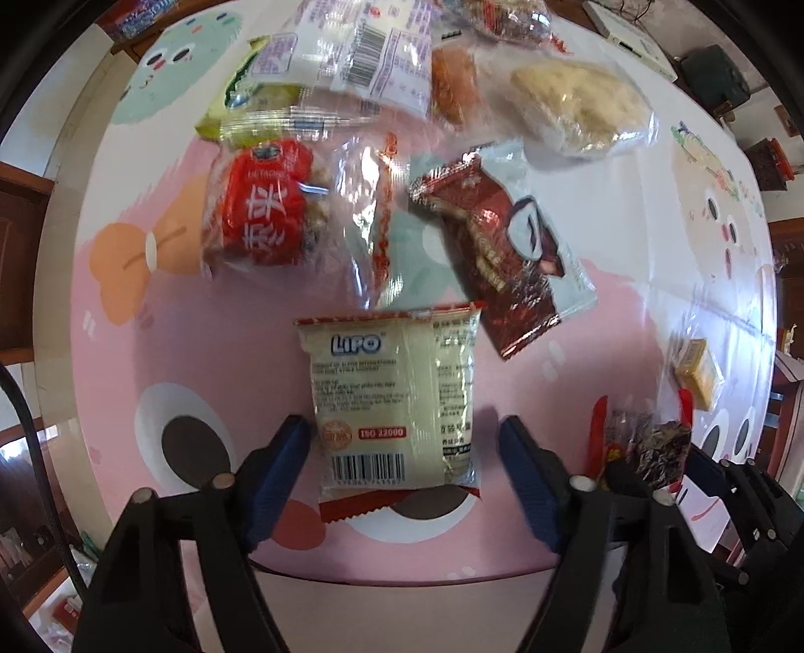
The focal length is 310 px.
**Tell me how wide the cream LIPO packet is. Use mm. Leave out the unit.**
51

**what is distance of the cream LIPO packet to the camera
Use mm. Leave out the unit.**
95

